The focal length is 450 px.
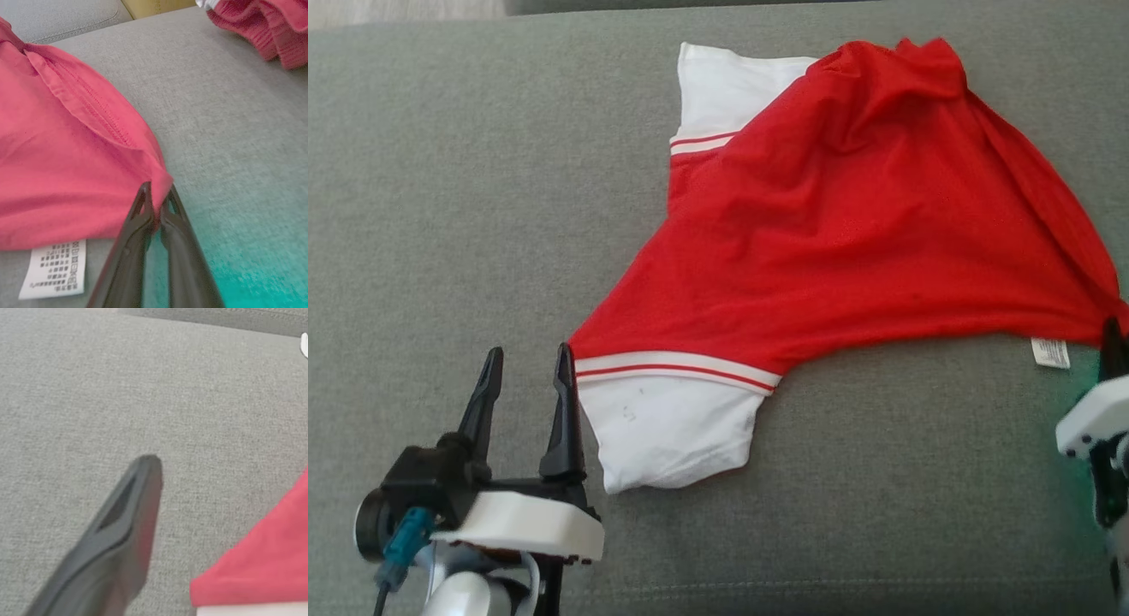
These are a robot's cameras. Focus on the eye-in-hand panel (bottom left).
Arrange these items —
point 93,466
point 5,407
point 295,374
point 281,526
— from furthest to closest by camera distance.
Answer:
1. point 295,374
2. point 5,407
3. point 93,466
4. point 281,526

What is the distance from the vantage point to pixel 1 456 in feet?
0.837

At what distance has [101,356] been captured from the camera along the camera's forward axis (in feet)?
1.135

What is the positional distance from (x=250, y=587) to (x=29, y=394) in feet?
0.614

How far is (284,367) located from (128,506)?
29.7 cm

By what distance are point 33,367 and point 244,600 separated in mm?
219

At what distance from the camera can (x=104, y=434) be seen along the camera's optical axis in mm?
271

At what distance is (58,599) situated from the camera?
74mm

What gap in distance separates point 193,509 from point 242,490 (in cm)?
3.1

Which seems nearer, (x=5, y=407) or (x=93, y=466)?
(x=93, y=466)

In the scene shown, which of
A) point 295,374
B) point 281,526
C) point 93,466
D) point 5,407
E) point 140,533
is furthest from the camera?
point 295,374

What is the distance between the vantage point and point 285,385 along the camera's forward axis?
0.324 meters

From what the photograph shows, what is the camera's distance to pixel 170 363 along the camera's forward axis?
0.342m

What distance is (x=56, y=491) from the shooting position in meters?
0.238

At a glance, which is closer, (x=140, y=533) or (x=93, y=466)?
(x=140, y=533)

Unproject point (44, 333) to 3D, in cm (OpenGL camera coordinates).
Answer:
(-8.5, 10.2, -37.4)

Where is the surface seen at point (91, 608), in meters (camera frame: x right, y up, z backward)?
(-0.009, -0.022, -0.073)

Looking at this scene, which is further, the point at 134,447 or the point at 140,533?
the point at 134,447

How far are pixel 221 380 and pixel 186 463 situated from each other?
0.097 m

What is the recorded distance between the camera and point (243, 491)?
0.239 metres

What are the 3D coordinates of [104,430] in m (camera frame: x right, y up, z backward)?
(-0.028, 0.019, -0.274)

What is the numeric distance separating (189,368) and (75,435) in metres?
0.111

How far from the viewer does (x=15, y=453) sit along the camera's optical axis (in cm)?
25.7
